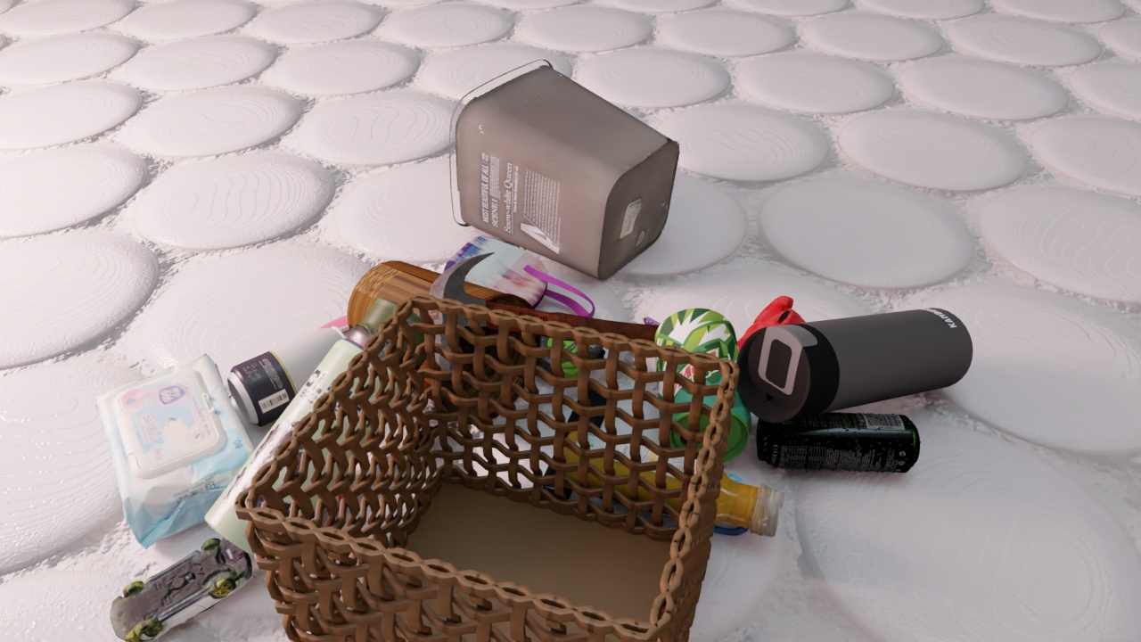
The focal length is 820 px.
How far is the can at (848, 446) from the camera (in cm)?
74.4
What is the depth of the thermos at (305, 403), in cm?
68.8
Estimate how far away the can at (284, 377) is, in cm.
82.0
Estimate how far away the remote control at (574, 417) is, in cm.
77.6
